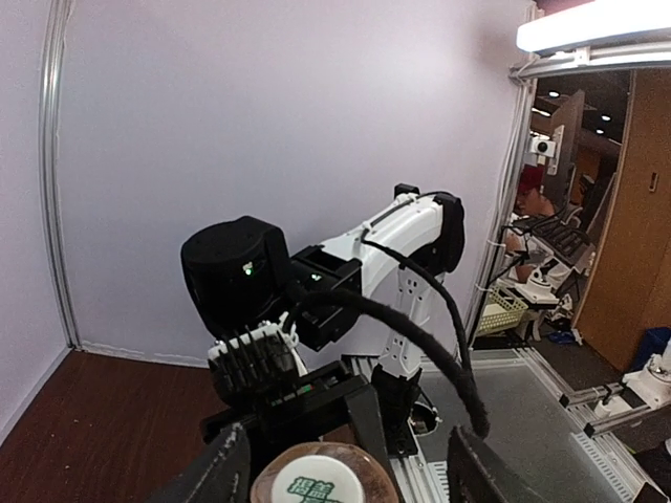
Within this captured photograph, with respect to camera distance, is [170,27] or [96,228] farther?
[96,228]

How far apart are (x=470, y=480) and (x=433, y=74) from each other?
725 mm

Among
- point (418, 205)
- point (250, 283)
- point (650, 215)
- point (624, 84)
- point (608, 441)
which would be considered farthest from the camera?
point (624, 84)

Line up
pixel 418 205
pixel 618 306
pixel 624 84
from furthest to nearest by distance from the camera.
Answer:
pixel 624 84 → pixel 618 306 → pixel 418 205

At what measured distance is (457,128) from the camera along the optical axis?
2.227 feet

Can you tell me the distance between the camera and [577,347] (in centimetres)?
238.8

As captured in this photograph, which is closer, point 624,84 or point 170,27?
point 170,27

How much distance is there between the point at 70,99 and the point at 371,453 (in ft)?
2.756

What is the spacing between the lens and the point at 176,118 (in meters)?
0.604

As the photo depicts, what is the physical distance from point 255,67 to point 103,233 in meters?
0.480

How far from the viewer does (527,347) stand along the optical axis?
0.981 metres

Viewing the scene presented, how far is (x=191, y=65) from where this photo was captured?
1.874 feet

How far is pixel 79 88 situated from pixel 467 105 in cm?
83.0

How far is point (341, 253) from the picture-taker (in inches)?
13.63

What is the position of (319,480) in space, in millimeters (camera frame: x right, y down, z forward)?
(-8, 65, 92)

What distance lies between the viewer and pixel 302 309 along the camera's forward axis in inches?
10.46

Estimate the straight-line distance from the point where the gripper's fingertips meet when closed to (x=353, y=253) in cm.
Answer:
26.1

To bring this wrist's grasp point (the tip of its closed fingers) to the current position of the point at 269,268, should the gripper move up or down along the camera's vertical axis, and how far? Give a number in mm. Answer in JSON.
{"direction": "up", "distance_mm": 48}

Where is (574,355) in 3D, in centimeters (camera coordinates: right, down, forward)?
(177.3, 72.4, 227.5)

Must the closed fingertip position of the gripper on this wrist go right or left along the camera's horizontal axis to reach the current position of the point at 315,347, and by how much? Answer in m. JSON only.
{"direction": "left", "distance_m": 0.026}

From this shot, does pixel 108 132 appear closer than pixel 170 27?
No

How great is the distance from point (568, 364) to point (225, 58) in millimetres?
2691

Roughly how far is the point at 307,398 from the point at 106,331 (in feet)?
2.590

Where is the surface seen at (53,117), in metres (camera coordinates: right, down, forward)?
(-0.628, -0.311, 0.540)

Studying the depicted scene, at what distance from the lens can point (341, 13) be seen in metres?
0.571

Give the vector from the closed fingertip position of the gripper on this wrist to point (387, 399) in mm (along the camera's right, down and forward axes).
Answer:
(74, 191, 497)

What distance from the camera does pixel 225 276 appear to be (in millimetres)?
212
